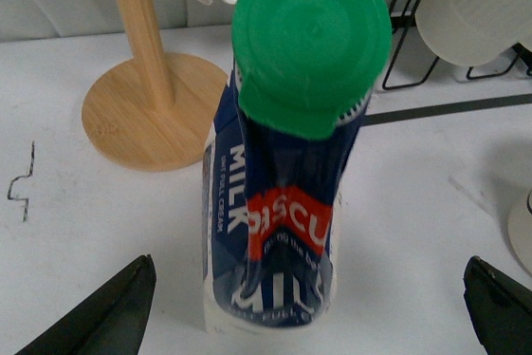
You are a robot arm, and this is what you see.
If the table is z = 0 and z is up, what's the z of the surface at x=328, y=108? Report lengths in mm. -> ~197 mm
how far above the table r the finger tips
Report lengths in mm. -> ~149 mm
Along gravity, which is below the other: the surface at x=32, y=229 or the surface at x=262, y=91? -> The surface at x=32, y=229
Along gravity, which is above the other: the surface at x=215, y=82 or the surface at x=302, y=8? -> The surface at x=302, y=8
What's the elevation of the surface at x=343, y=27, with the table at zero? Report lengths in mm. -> ~206 mm
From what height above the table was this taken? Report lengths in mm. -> ~245 mm
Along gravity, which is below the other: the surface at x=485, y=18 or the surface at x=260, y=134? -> The surface at x=485, y=18
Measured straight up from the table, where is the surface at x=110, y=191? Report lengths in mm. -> ~0 mm
